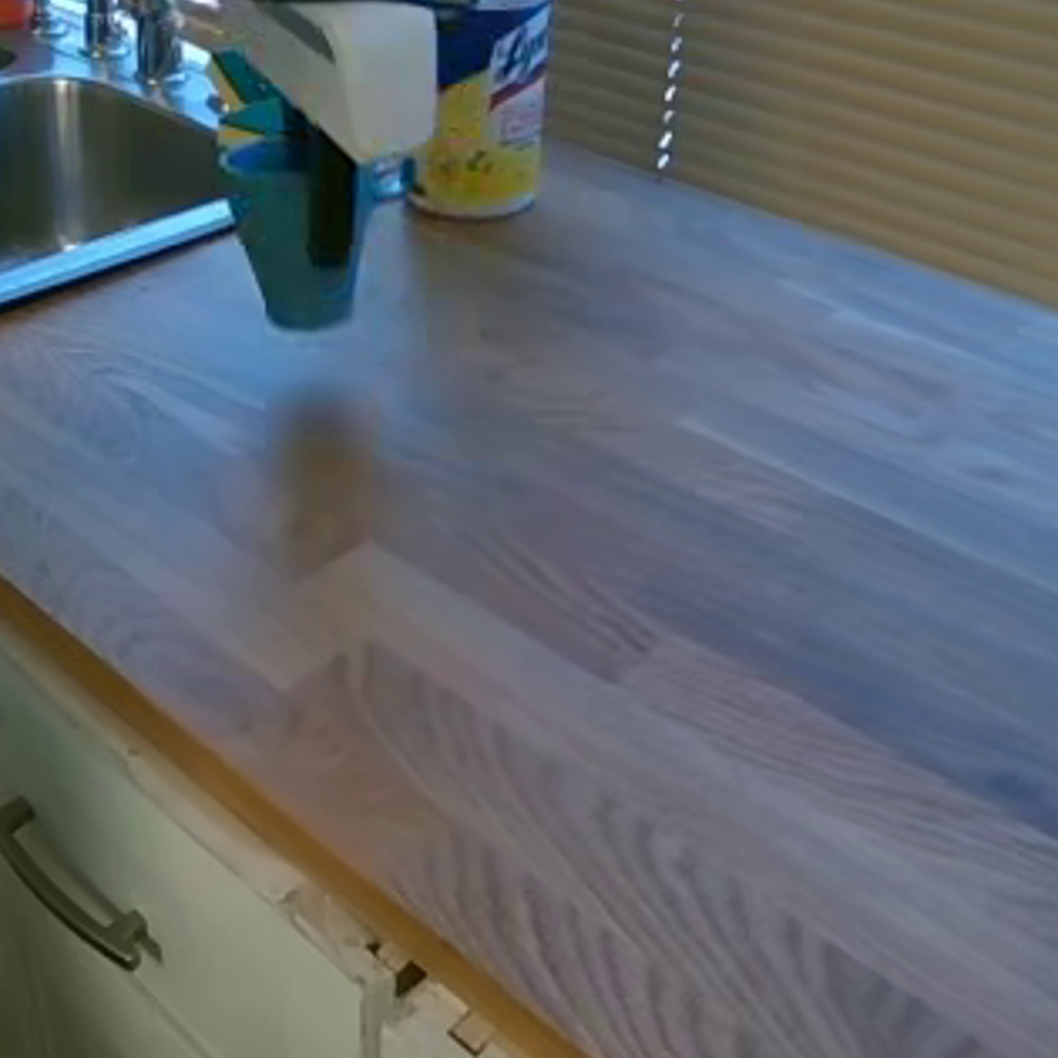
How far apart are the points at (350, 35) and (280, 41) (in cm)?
10.3
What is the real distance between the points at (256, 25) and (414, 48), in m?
0.141
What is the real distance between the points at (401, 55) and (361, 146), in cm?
4.3
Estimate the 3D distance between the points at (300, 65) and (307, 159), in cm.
6.3
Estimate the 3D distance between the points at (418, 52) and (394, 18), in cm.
1.8
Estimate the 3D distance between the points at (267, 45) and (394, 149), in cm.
12.8
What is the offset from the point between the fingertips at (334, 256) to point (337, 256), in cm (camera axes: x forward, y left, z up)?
-1.0, -0.2, -0.1
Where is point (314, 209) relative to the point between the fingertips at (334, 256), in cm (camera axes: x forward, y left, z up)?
-2.7, 1.0, 2.2
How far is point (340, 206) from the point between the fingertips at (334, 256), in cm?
4.0
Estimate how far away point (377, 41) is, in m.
0.574
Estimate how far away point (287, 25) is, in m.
0.652
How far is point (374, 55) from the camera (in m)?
0.575
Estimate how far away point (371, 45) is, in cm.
57.3
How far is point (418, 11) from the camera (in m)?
0.579
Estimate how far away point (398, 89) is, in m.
0.584
